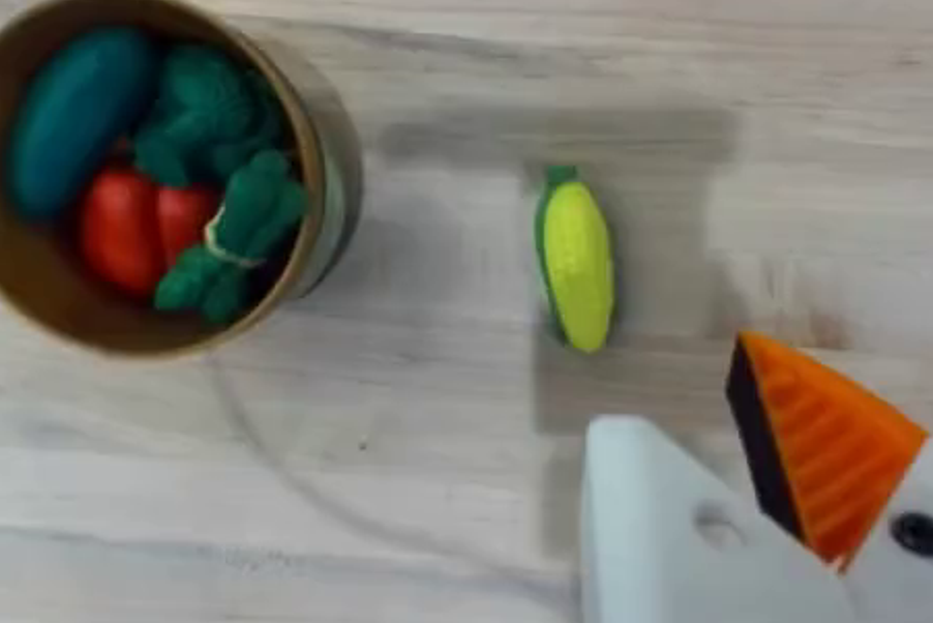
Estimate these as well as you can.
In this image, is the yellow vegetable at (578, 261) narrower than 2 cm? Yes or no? No.
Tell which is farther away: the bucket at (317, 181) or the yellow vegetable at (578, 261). The yellow vegetable sits farther back.
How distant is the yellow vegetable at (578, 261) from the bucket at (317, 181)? I'd say 0.123 m.
